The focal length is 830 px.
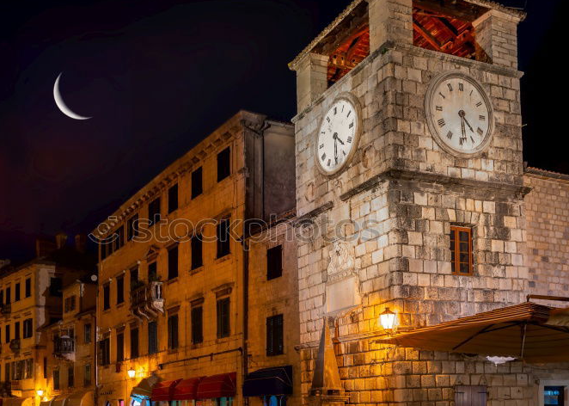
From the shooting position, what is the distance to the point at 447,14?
2361 cm

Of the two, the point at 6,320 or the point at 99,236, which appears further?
the point at 6,320

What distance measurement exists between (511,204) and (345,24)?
277 inches

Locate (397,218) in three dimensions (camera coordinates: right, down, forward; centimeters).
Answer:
(277, 39, 2047)

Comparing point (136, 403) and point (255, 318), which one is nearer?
point (255, 318)

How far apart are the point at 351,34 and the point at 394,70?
151 inches

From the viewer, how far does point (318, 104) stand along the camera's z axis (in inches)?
981

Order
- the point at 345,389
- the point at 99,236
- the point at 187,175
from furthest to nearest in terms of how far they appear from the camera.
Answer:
1. the point at 99,236
2. the point at 187,175
3. the point at 345,389

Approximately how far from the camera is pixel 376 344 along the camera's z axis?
2082cm

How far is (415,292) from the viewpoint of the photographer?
20369 mm

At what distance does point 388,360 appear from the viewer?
67.1 feet

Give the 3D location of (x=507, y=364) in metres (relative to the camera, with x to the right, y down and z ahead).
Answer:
(5.80, 4.21, 21.77)

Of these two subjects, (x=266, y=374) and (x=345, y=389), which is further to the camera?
(x=266, y=374)

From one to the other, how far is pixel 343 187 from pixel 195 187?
39.3ft

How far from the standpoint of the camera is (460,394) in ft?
68.7

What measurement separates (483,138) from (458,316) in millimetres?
4859

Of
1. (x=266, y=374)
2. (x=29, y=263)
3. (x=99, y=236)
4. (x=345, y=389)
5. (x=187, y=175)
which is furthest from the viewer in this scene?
(x=29, y=263)

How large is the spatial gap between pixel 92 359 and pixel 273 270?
71.3 ft

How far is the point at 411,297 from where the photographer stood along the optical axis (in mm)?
20296

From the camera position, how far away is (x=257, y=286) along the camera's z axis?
92.8ft

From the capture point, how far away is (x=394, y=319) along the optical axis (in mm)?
19874

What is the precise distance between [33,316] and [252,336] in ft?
99.6

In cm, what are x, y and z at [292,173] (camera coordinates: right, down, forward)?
(29, -109, 3052)
